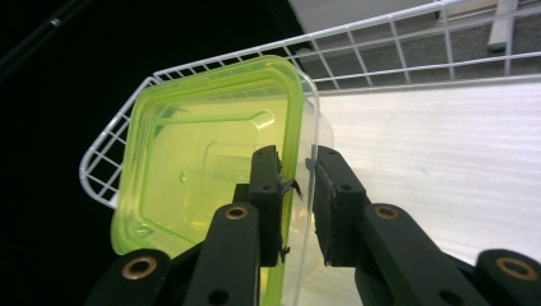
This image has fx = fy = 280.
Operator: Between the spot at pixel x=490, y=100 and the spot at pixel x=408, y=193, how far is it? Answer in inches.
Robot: Approximately 2.6 inches.
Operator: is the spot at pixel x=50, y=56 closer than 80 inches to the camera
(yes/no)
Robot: Yes.
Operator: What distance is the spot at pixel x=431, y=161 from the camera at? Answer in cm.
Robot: Approximately 14.3 centimetres.
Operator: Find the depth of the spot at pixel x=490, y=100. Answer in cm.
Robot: Approximately 14.5 centimetres.
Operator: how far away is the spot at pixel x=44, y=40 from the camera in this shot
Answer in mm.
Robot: Approximately 909 millimetres.
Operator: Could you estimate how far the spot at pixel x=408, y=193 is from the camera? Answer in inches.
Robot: Approximately 5.5 inches.
